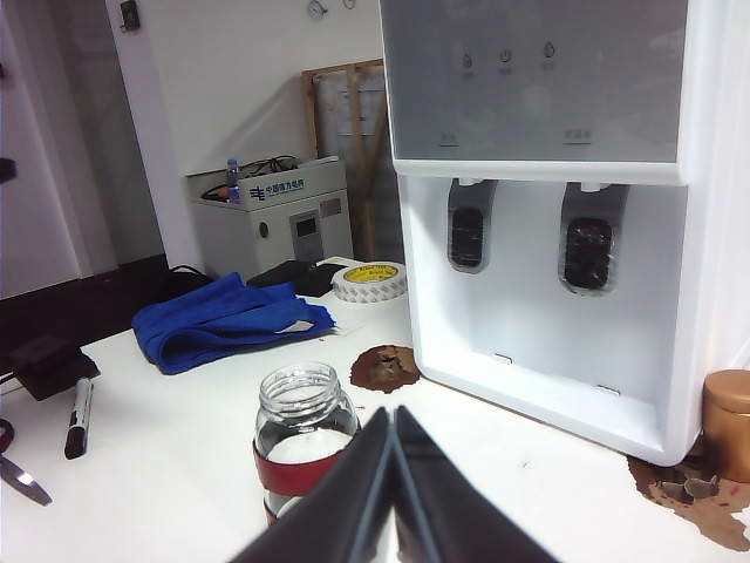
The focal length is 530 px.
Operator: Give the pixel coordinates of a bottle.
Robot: (304, 428)
